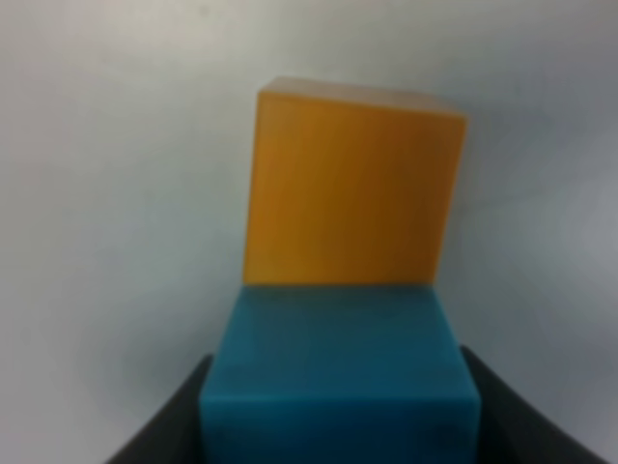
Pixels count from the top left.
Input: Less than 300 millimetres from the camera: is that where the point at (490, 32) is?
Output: Yes
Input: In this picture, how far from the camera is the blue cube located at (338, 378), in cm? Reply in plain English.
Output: The blue cube located at (338, 378) is at a depth of 10.4 centimetres.
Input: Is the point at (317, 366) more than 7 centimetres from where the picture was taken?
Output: Yes
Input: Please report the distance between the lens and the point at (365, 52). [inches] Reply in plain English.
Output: Looking through the camera, the point at (365, 52) is about 5.7 inches away.
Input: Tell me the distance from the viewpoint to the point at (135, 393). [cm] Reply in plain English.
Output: The point at (135, 393) is at a depth of 10.7 centimetres.
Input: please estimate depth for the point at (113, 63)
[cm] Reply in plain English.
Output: The point at (113, 63) sits 14.1 centimetres from the camera.
